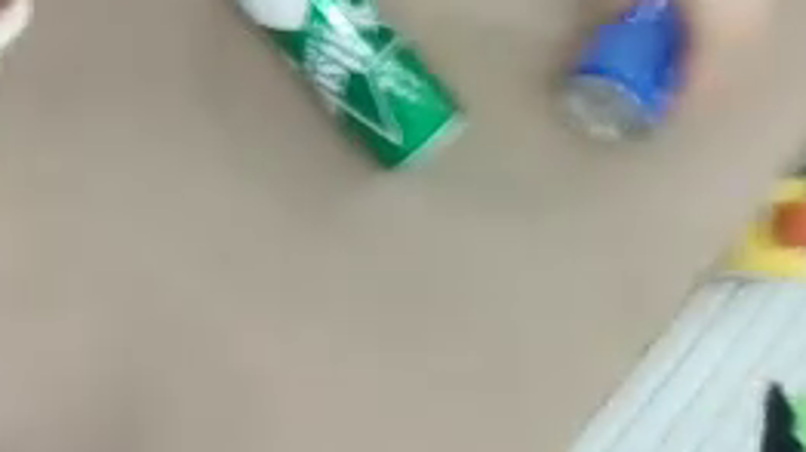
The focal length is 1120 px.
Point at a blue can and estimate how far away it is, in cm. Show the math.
Position in the image: (619, 87)
Edges: (590, 43), (675, 86)
Span in the image = √((675 − 590)² + (86 − 43)²) = 95 px
Actual span ≈ 5.2 cm
Distance = focal length × actual span ÷ span in the image = 1120 × 5.2 ÷ 95 = 61.3 cm
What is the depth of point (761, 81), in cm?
68.9
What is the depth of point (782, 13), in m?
0.705
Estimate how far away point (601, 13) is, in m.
0.642
